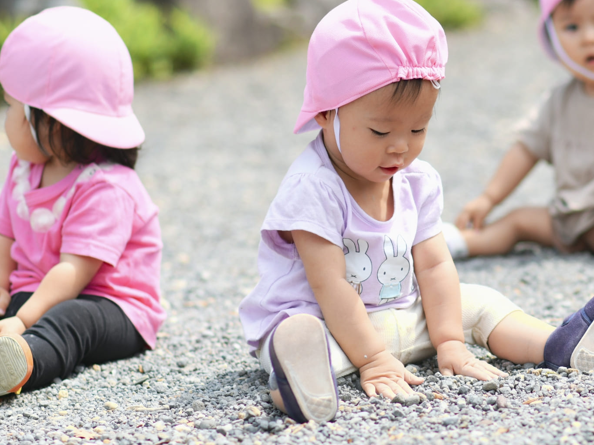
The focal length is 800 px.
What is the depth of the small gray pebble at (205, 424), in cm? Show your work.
Endpoints: (194, 423), (216, 423)
True size ~ 5.7 cm
Size in the image = 216 - 194 = 22 px
Distance = focal length * true size / size in the image = 800 * 5.7 / 22 = 207.3 cm
